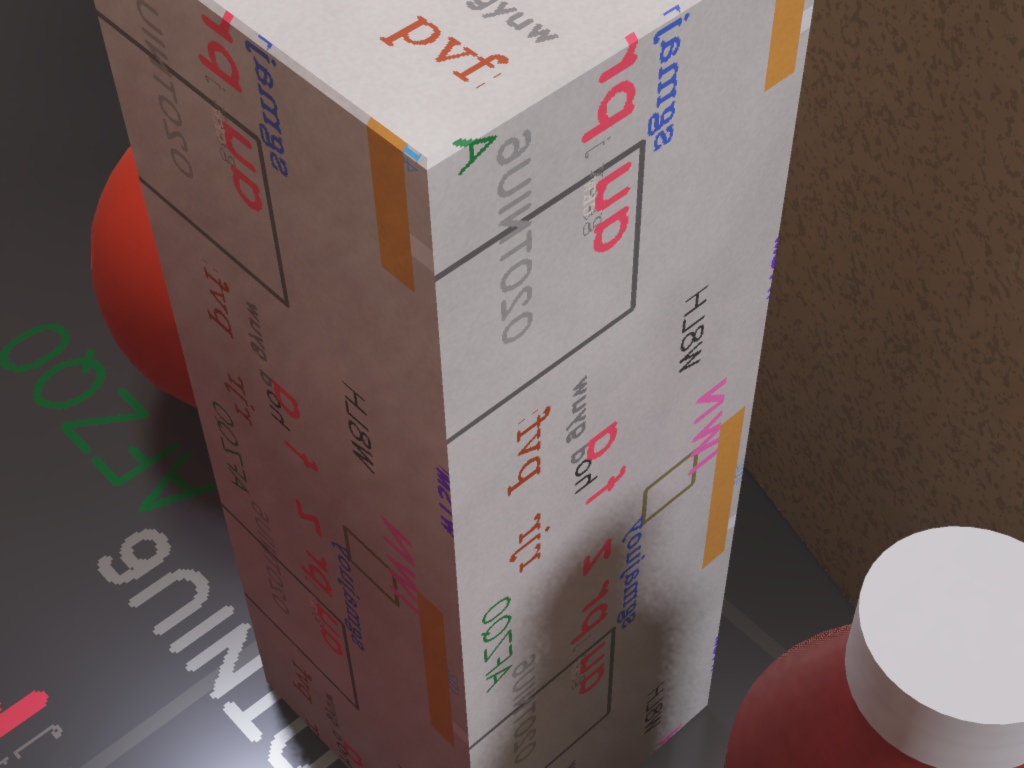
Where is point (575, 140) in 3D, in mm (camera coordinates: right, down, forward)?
(8, -30, 201)

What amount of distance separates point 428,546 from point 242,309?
4.7 cm

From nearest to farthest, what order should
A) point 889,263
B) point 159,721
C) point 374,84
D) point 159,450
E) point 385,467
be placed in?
point 374,84, point 385,467, point 889,263, point 159,721, point 159,450

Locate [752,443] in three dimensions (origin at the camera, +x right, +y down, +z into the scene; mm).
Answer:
(59, 15, 402)

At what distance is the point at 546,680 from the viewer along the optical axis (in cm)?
29.3

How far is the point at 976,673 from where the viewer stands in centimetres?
20.6

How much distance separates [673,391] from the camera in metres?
0.26

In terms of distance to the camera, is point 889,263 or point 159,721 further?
point 159,721

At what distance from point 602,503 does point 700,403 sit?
2.4cm

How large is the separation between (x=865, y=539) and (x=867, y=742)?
0.15 m

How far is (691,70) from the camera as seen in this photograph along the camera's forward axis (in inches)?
8.28

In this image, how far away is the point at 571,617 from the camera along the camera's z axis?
28.5cm

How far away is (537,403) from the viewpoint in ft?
0.76

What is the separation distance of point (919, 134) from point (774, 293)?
7.8 cm

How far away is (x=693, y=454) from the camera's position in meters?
0.28

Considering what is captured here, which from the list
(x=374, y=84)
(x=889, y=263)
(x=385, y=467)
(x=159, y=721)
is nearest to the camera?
(x=374, y=84)

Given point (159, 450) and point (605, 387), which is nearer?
point (605, 387)

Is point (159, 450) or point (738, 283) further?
point (159, 450)

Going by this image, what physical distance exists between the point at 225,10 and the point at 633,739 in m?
0.20

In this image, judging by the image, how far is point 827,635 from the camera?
24.8cm

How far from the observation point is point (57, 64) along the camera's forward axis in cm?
52.3

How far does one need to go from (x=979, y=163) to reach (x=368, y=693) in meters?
0.15

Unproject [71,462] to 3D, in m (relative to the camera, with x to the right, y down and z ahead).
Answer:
(-0.113, 0.020, 0.417)
